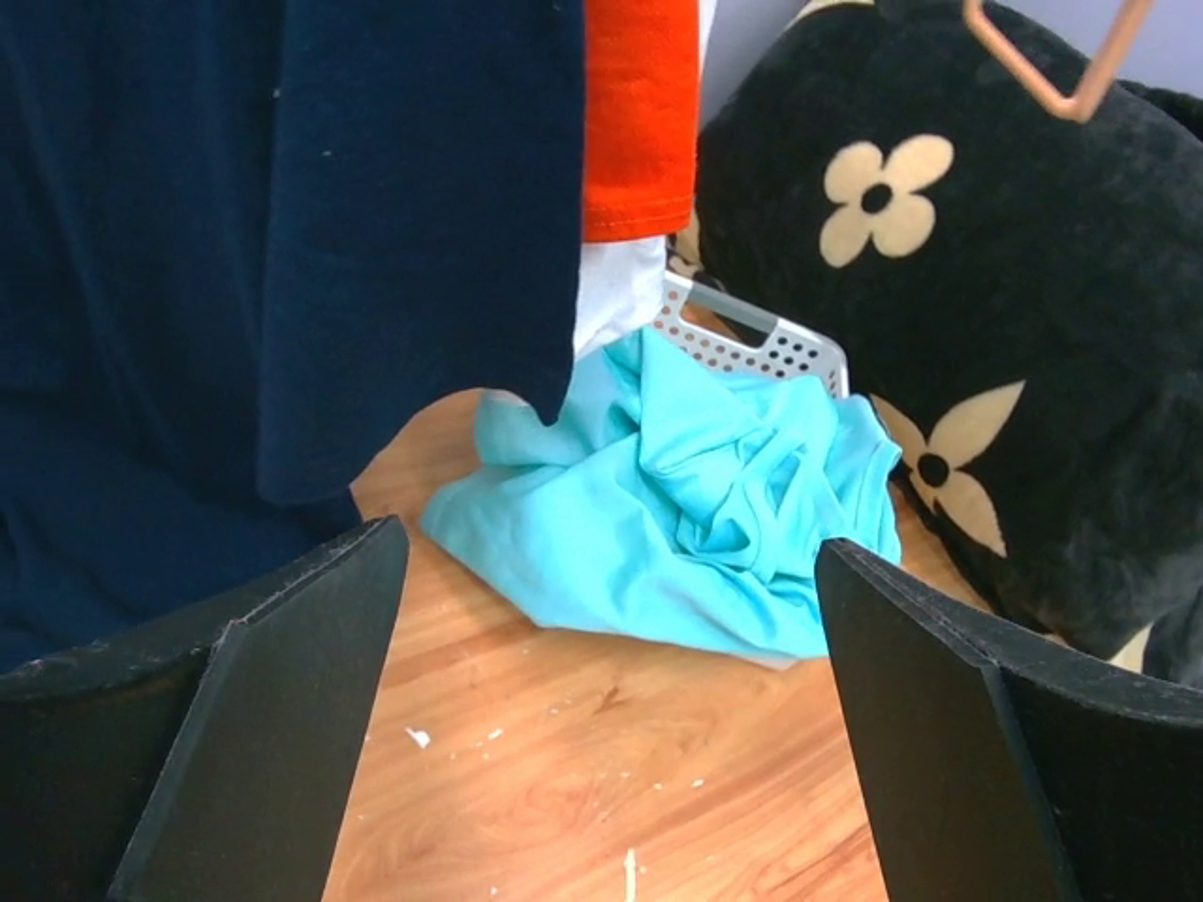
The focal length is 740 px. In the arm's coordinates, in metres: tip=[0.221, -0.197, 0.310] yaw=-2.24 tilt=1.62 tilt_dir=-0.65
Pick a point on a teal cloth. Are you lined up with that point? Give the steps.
Teal cloth: pixel (666, 515)
Where the gripper would land, going straight down: (408, 886)
Offset right in the picture ≈ 0.105 m
Offset up in the picture ≈ 0.196 m
Picture right, in the arm's axes = (cos(yaw), sin(yaw)) = (cos(-2.24), sin(-2.24)) = (-0.620, -0.784)
Picture up, in the arm's axes = (-sin(yaw), cos(yaw)) = (0.784, -0.620)
Move = offset right × picture right + offset up × picture up = 0.105 × (-0.620, -0.784) + 0.196 × (0.784, -0.620) = (0.089, -0.204) m
New position = tip + move = (0.221, -0.197) + (0.089, -0.204) = (0.310, -0.401) m
Length of the move = √(0.089² + (-0.204)²) = 0.223 m
Lined up (within 0.02 m)? 0.223 ≥ 0.02, so no
